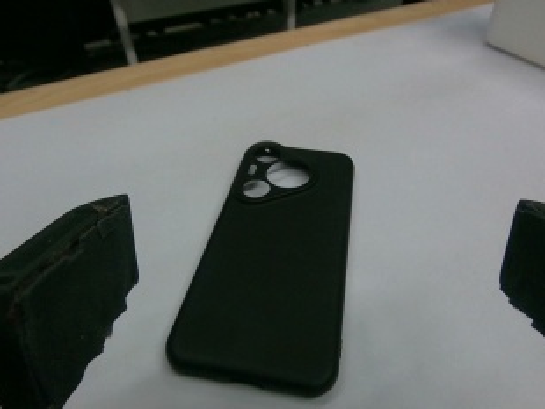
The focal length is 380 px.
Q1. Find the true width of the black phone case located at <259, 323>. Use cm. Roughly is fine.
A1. 8

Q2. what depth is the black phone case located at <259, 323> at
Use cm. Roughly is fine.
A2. 18

